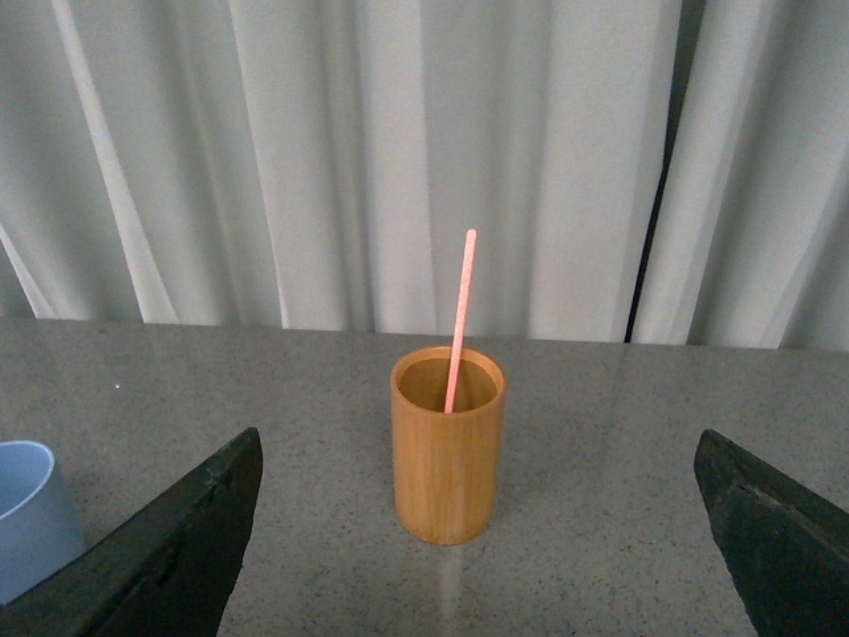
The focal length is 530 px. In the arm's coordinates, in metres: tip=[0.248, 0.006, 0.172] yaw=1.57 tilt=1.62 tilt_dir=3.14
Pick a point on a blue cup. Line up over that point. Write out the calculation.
Blue cup: pixel (43, 538)
Spot straight below the gripper: below the image
Offset right in the image ~ -0.253 m
Offset up in the image ~ 0.152 m
Image right, in the arm's axes = (cos(yaw), sin(yaw)) = (cos(1.57), sin(1.57)) = (0.001, 1.000)
Image up, in the arm's axes = (-sin(yaw), cos(yaw)) = (-1.000, 0.001)
Move = offset right * image right + offset up * image up = -0.253 * (0.001, 1.000) + 0.152 * (-1.000, 0.001) = (-0.152, -0.253) m
Target = tip + move = (0.248, 0.006) + (-0.152, -0.253) = (0.096, -0.247) m
Distance to move = sqrt((-0.152)**2 + (-0.253)**2) = 0.295 m
Lined up before the move (within 0.02 m)? 0.295 >= 0.02, so no
